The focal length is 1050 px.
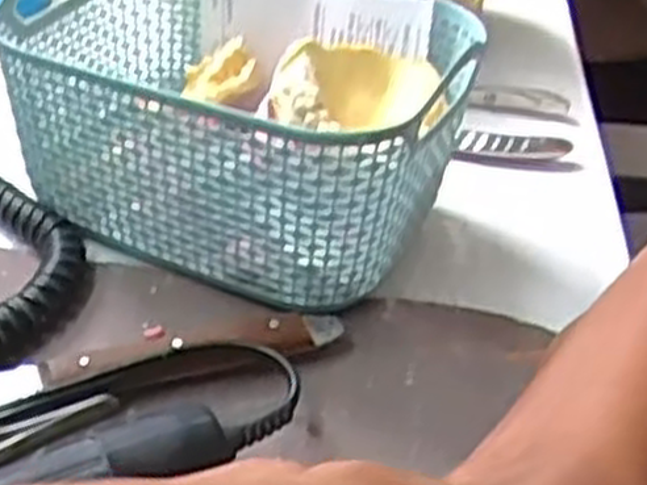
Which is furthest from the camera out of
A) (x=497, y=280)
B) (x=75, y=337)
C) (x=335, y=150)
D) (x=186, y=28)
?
(x=186, y=28)

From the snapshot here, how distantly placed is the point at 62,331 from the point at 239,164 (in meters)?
0.091

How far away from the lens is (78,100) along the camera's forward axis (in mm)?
357

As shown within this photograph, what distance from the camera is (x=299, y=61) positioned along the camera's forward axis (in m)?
0.400

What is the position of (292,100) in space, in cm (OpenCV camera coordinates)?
(-1.2, -5.2, 38.9)

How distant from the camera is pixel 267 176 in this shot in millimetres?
342

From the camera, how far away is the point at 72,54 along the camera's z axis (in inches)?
17.01

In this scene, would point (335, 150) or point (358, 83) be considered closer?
point (335, 150)

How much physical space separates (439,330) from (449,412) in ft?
0.120

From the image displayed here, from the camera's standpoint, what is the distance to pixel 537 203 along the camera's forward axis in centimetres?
48.6

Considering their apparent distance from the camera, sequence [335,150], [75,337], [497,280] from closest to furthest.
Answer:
1. [335,150]
2. [75,337]
3. [497,280]

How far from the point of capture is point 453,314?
0.389 m

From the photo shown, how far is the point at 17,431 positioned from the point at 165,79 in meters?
0.206

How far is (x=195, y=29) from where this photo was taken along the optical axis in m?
0.461

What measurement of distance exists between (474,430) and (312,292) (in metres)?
0.070

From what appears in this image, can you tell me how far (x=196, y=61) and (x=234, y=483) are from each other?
33.8cm

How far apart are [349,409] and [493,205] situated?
0.168 meters

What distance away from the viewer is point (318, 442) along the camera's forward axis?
340mm

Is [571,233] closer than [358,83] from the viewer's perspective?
No

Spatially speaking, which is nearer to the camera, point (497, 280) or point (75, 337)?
point (75, 337)

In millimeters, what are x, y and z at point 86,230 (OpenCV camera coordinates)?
(-92, -5, 402)

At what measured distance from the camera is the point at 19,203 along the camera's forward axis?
0.404 meters

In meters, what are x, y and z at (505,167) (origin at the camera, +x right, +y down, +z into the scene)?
(0.078, -0.033, 0.471)
